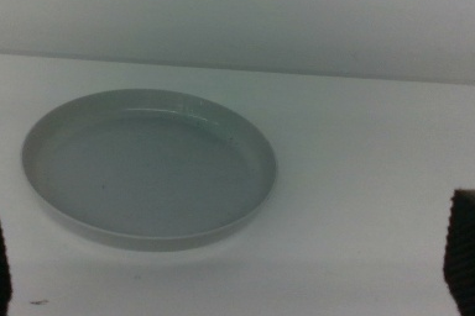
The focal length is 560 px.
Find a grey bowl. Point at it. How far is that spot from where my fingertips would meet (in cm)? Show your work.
Where the fingertips would meet: at (234, 258), depth ≈ 11.9 cm
Grey bowl: at (151, 166), depth ≈ 43.1 cm
Forward = object depth - fingertip depth = 43.1 - 11.9 = 31.2 cm
Right of the fingertips ≈ -4.4 cm
Down from the fingertips ≈ 1.3 cm
Distance = √(forward² + right² + down²) = √(31.2² + (-4.4)² + 1.3²) = 31.5 cm
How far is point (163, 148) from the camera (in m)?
0.454
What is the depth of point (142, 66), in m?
0.595
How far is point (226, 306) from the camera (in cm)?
32.5
